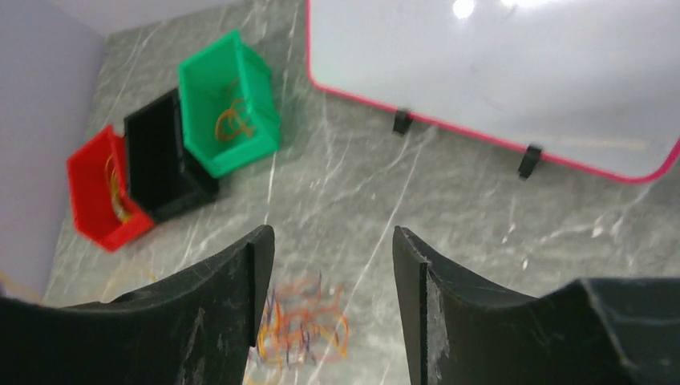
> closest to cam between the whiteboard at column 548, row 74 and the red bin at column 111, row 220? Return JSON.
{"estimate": "whiteboard"}
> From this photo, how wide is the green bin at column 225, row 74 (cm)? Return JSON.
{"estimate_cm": 13.9}
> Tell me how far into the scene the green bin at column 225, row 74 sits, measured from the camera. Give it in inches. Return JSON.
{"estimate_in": 22.2}
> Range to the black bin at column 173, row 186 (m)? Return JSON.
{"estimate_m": 0.591}
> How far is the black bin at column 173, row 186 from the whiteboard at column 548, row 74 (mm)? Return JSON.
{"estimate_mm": 562}
